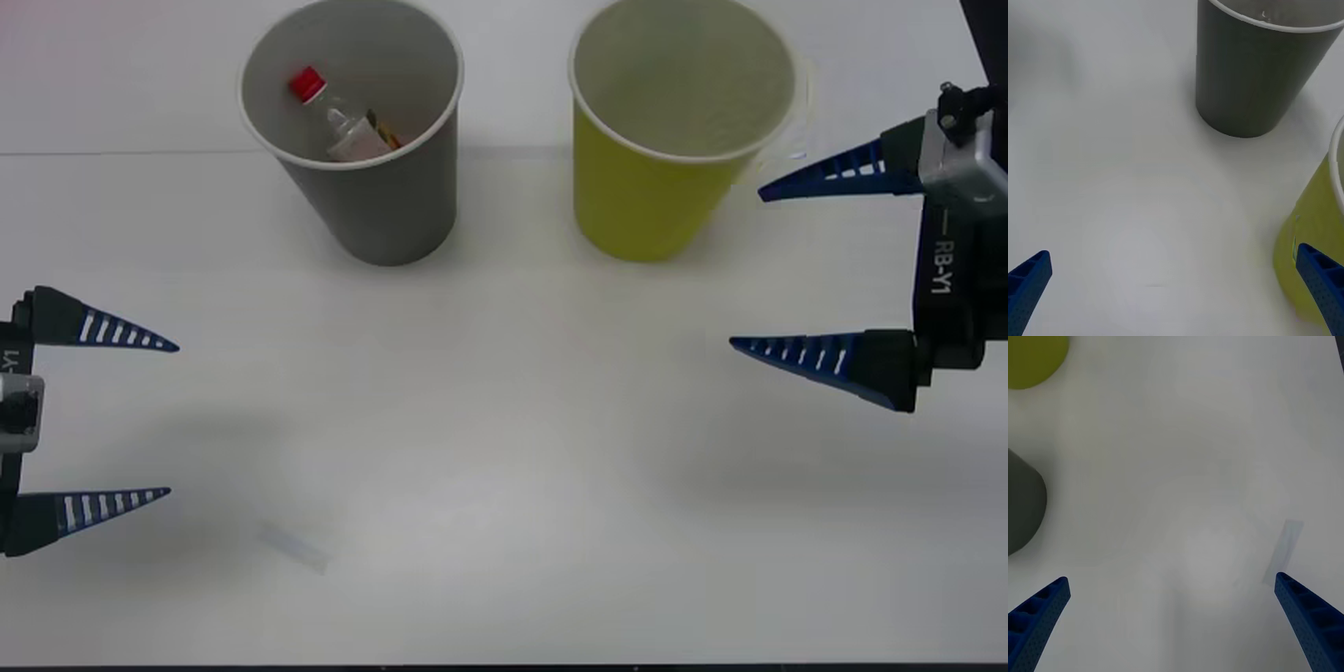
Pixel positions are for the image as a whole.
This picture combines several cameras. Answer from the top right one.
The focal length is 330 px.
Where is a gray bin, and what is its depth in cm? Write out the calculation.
Pixel: (1259, 77)
Opposite edges: (1196, 35), (1338, 35)
Size in pixels = 1338 − 1196 = 142 px
True size ≈ 17.6 cm
Depth = focal length × true size / size in pixels = 330 × 17.6 / 142 = 40.9 cm
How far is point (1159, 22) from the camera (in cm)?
69.3
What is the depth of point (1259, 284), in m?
0.425
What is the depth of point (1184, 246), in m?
0.443
